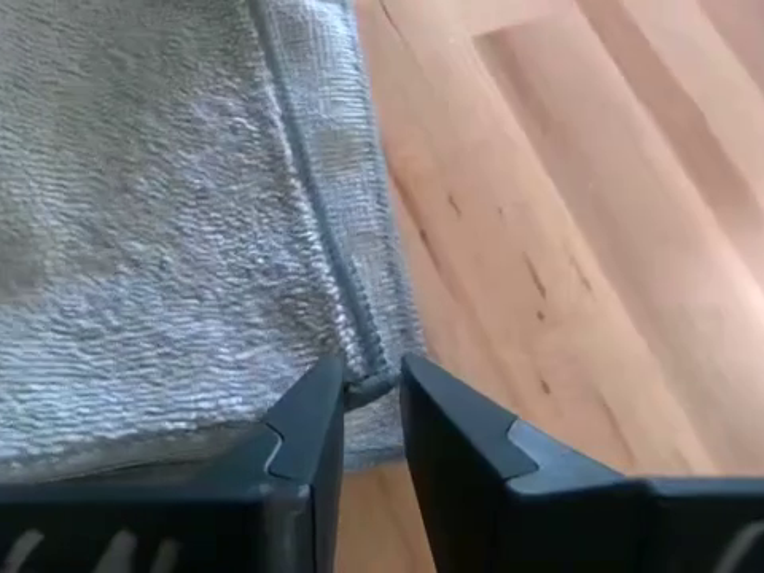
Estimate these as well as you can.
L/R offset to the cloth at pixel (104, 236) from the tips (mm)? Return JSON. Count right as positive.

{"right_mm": -67}

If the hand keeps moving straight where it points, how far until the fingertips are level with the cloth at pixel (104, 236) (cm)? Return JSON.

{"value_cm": 3.2}

